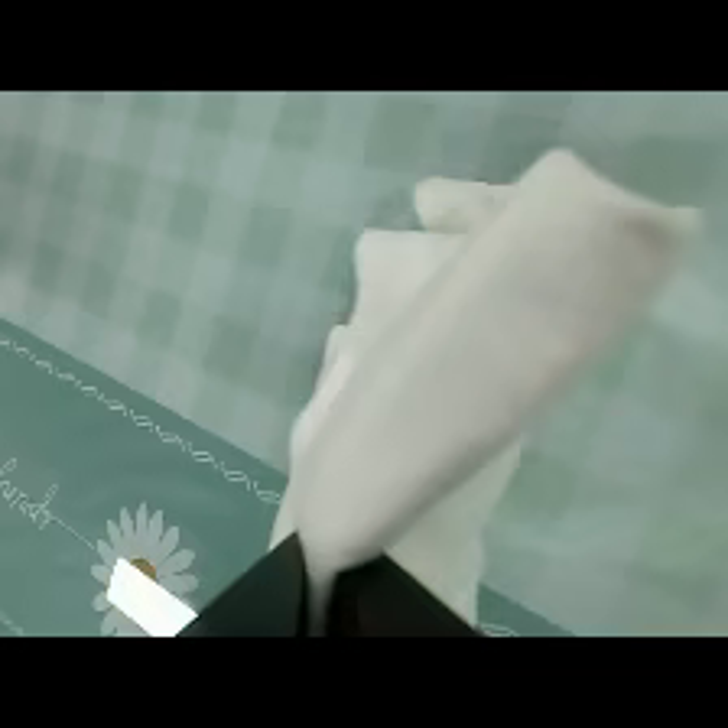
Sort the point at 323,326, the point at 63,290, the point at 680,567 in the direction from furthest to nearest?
the point at 63,290 → the point at 323,326 → the point at 680,567

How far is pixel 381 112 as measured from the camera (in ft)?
1.424

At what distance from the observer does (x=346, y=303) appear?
1.514ft

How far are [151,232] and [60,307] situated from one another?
0.137m

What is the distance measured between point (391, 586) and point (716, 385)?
24.6cm

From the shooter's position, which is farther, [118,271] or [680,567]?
[118,271]

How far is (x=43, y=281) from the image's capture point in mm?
677

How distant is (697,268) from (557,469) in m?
0.115

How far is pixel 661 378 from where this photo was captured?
13.58 inches

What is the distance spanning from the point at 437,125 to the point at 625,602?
10.58 inches

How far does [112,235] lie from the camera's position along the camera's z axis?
611mm

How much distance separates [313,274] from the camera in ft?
1.569

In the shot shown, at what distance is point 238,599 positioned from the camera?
14.6 centimetres

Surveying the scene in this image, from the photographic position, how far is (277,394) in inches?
19.72

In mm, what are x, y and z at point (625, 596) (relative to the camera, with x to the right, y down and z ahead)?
(151, 94, 365)

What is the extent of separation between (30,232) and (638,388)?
554 mm

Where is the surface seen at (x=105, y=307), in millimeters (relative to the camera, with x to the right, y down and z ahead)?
(-175, -81, 621)

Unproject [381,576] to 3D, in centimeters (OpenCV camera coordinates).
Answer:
(1.4, 3.6, 15.6)

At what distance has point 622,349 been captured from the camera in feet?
1.169

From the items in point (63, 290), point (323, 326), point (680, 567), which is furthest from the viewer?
point (63, 290)

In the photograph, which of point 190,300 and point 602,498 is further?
point 190,300

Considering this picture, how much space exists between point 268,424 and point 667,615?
26.6 cm
